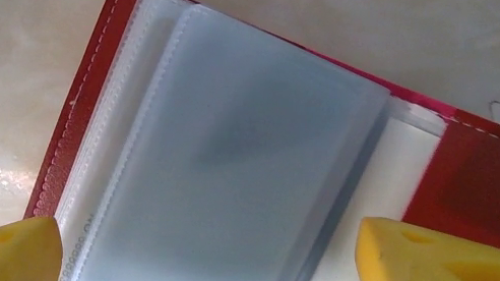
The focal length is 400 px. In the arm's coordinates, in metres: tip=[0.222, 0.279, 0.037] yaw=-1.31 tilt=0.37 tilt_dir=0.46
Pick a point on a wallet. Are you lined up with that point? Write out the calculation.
Wallet: pixel (220, 159)
Where the gripper would land: (213, 212)
Offset right in the image ≈ 0.002 m
Offset up in the image ≈ 0.015 m
Image right, in the arm's axes = (cos(yaw), sin(yaw)) = (cos(-1.31), sin(-1.31)) = (0.258, -0.966)
Image up, in the arm's axes = (-sin(yaw), cos(yaw)) = (0.966, 0.258)
Move = offset right · image right + offset up · image up = 0.002 · (0.258, -0.966) + 0.015 · (0.966, 0.258) = (0.015, 0.002) m
Target = tip + move = (0.222, 0.279) + (0.015, 0.002) = (0.237, 0.281) m
Distance to move = √(0.015² + 0.002²) = 0.015 m
Lined up (within 0.02 m)? 0.015 < 0.02, so yes
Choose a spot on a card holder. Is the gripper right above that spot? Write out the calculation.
Card holder: pixel (251, 128)
Where the gripper would land: (213, 212)
Offset right in the image ≈ 0.010 m
Offset up in the image ≈ 0.023 m
Image right, in the arm's axes = (cos(yaw), sin(yaw)) = (cos(-1.31), sin(-1.31)) = (0.258, -0.966)
Image up, in the arm's axes = (-sin(yaw), cos(yaw)) = (0.966, 0.258)
Move = offset right · image right + offset up · image up = 0.010 · (0.258, -0.966) + 0.023 · (0.966, 0.258) = (0.025, -0.004) m
Target = tip + move = (0.222, 0.279) + (0.025, -0.004) = (0.247, 0.275) m
Distance to move = √(0.025² + (-0.004)²) = 0.025 m
Lined up (within 0.02 m)? 0.025 ≥ 0.02, so no
